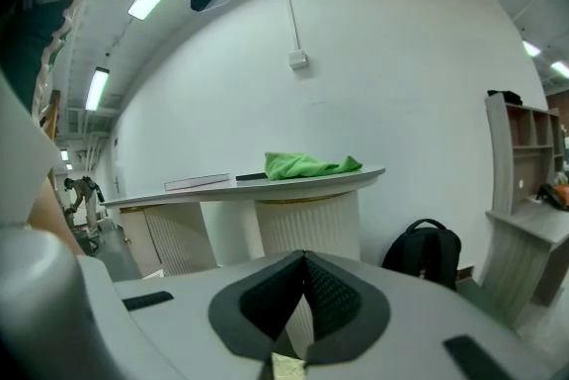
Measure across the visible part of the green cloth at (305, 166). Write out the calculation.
True span ≈ 17.7 cm
Edge pixels: (264, 166), (362, 166)
Apparent span = 362 - 264 = 98 px
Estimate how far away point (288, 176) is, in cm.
24.7
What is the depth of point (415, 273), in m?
0.401
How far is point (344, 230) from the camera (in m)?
0.299
